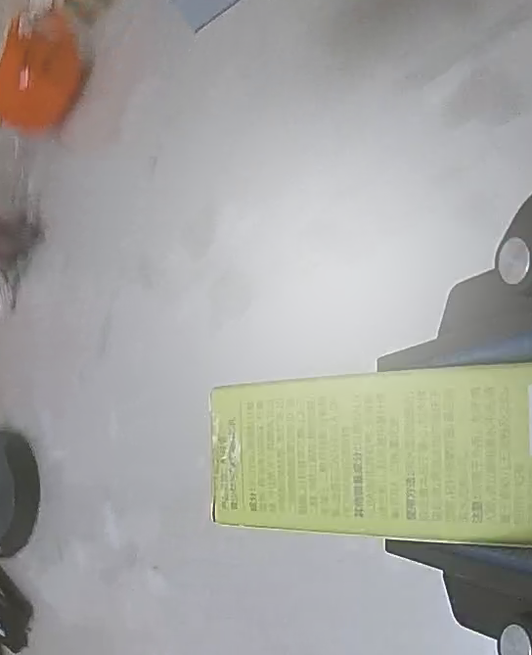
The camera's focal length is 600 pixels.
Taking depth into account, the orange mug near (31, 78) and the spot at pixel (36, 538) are 0.361 m apart.
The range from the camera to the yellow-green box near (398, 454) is 0.098 m.
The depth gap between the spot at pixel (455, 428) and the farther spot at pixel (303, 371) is 0.142 m.
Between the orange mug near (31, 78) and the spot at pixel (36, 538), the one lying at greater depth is the orange mug near (31, 78).
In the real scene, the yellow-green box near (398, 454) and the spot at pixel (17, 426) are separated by 0.388 m, point to point.
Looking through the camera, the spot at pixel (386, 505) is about 0.098 m away.
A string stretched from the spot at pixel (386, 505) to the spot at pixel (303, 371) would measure 0.138 m.
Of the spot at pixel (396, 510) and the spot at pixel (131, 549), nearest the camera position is the spot at pixel (396, 510).
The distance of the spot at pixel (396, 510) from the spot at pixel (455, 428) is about 0.017 m.
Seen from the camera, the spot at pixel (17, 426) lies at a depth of 0.421 m.
